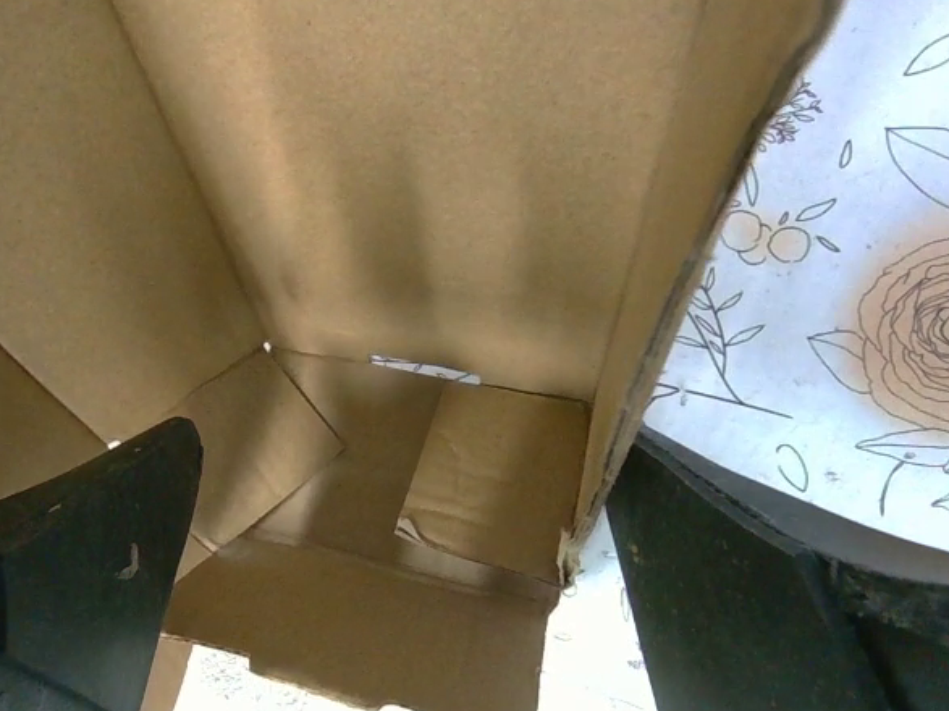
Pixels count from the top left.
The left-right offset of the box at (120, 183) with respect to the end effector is 2 in to the left.
